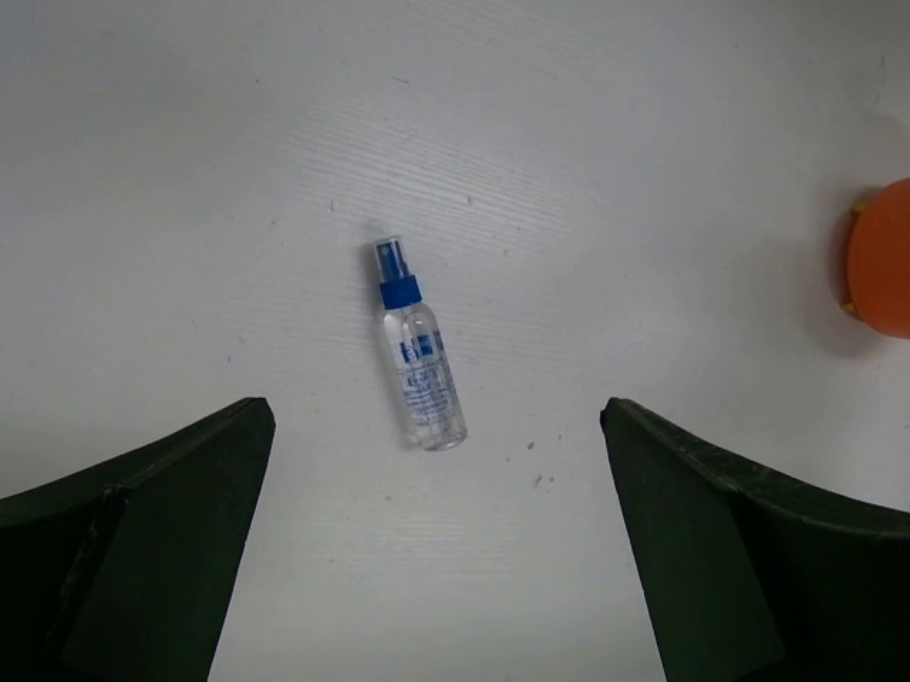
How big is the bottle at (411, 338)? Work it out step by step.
Actual size: about 13.1 cm
Opposite edges: (383, 239), (443, 449)
Apparent size = sqrt((443 - 383)^2 + (449 - 239)^2) = 218 px
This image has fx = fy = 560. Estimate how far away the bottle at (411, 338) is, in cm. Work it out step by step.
Distance from the camera = focal length * actual size / apparent size = 560 * 13.1 / 218 = 33.7 cm
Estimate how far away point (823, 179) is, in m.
0.485
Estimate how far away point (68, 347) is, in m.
0.278
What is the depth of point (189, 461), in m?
0.105
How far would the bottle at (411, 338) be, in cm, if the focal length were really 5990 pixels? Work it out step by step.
Distance from the camera = focal length * actual size / apparent size = 5990 * 13.1 / 218 = 359.9 cm
